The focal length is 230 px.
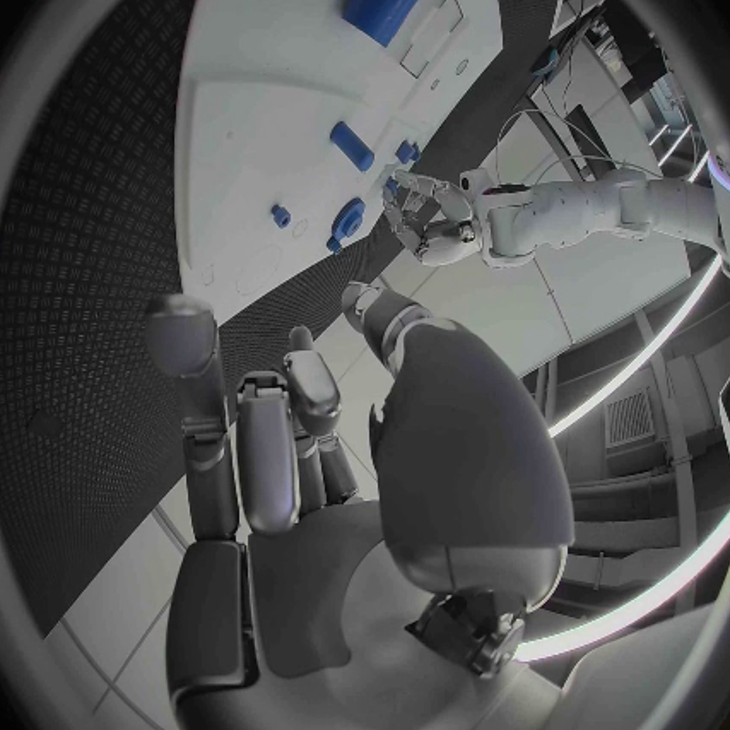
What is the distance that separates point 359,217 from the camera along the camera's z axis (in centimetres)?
33.8

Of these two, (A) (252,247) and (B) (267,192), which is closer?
(B) (267,192)

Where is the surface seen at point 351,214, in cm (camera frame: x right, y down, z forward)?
(-2.1, -17.9, 31.3)

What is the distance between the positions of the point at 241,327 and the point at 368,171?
0.873ft

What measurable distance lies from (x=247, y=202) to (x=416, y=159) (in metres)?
0.27

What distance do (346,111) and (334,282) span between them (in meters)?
0.47

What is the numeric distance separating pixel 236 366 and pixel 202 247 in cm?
33.3

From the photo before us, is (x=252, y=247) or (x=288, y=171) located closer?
(x=288, y=171)

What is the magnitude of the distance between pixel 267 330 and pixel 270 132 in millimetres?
364

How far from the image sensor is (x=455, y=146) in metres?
0.49

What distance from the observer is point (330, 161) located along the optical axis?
19.0 cm

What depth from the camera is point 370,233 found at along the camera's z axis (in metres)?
0.55

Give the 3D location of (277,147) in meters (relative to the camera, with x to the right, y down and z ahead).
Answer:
(-0.062, -0.123, 0.129)

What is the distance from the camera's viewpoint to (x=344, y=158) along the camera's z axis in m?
0.20

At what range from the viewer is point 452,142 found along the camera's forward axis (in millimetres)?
450

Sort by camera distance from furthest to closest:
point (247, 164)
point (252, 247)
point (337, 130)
point (252, 247)
point (337, 130)
point (247, 164)

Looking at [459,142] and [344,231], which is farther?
[459,142]

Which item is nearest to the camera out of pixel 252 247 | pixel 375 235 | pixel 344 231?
pixel 252 247

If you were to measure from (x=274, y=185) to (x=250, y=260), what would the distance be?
2.96 inches

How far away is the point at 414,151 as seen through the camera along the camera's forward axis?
26.6 cm

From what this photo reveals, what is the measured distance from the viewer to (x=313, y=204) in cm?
23.0

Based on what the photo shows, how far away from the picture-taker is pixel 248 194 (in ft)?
0.46

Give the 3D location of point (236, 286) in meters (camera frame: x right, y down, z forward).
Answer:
(-0.140, -0.069, 0.223)
